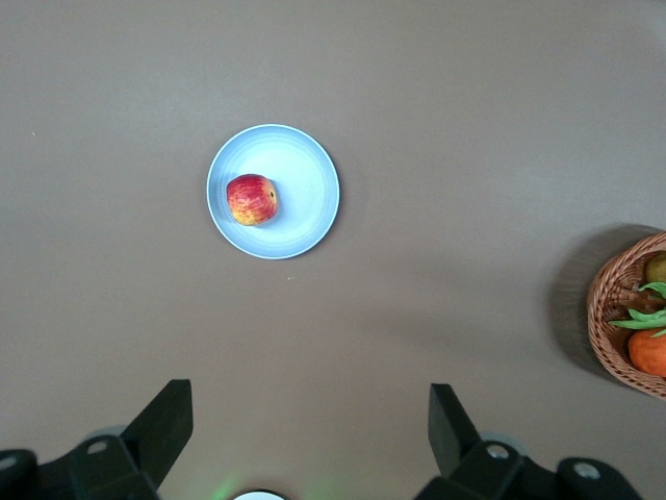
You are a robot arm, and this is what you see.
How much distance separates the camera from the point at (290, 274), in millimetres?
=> 648 mm
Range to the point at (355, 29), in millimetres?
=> 586 mm
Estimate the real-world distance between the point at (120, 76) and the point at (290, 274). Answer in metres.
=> 0.398 m
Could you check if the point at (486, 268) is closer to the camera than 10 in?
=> no
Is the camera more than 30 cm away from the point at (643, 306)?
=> yes
